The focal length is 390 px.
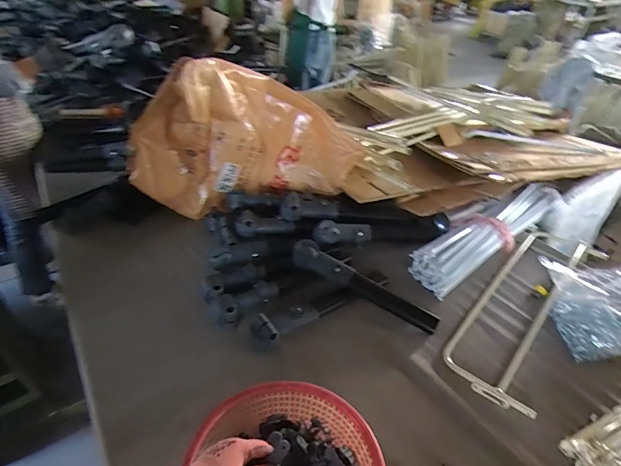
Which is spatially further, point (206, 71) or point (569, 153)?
point (569, 153)

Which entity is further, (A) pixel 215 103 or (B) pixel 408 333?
(A) pixel 215 103

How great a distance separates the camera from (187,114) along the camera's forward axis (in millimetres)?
1105

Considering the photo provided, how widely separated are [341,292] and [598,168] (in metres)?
1.120

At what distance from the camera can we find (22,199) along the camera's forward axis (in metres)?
1.561

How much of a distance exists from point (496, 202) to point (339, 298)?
2.232ft

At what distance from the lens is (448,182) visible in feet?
4.409

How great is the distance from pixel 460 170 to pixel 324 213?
51.5 cm

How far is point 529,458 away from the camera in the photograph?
2.302 ft

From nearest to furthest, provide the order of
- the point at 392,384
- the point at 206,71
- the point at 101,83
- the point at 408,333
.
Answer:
the point at 392,384, the point at 408,333, the point at 206,71, the point at 101,83

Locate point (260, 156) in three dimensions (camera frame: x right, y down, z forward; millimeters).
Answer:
(-167, -254, 1298)

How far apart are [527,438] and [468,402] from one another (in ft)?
0.371

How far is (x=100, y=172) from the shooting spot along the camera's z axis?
59.61 inches

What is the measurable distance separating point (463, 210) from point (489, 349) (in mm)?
510

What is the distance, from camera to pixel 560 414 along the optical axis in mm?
763

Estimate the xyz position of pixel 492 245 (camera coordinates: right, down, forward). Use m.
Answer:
(0.524, 0.037, 1.129)

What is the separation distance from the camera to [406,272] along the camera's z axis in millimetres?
1085

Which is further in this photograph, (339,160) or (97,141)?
(97,141)

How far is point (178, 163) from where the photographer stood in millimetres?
1183

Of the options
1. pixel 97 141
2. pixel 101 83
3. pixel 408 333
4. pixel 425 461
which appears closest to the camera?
pixel 425 461

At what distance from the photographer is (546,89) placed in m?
1.958

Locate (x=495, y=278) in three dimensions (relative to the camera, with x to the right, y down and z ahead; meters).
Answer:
(0.512, 0.125, 1.084)

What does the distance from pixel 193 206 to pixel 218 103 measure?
33.5cm
